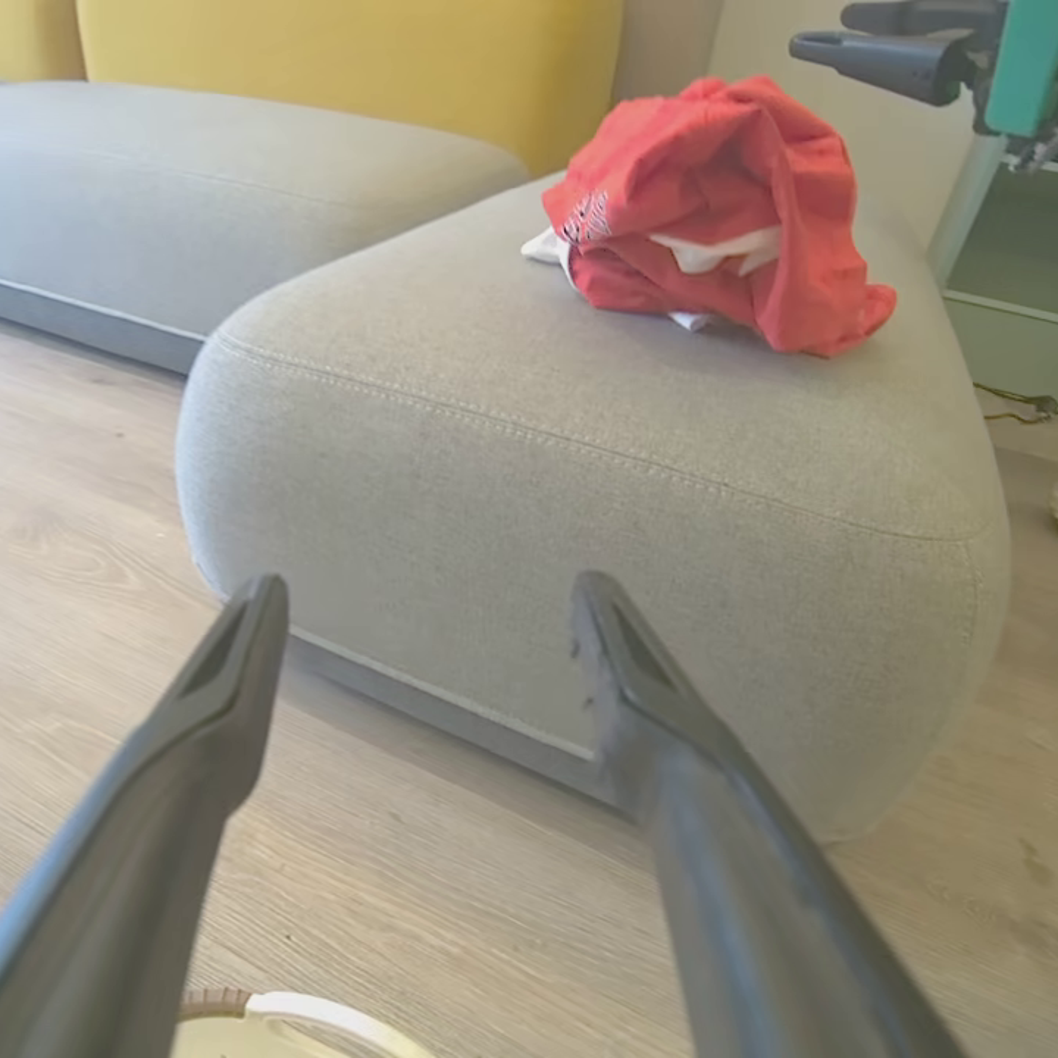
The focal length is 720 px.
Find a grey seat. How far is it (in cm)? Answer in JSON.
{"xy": [545, 443], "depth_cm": 44.5}
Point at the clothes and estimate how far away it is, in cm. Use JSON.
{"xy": [714, 207], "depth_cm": 44.7}
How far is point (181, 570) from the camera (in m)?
0.829
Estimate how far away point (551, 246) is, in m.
0.580
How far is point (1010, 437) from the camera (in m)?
1.378
